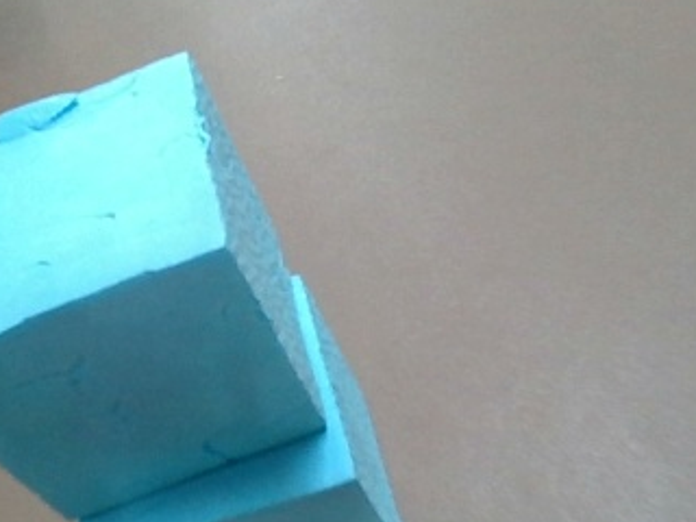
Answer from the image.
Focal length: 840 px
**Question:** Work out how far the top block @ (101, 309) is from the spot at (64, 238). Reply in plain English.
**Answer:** Straight line: 17 millimeters.

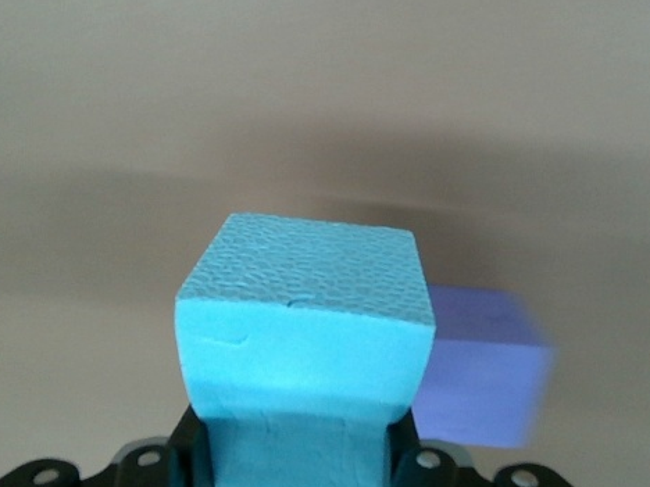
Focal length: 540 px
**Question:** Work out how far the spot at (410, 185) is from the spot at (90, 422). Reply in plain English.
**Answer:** Straight line: 246 millimeters.

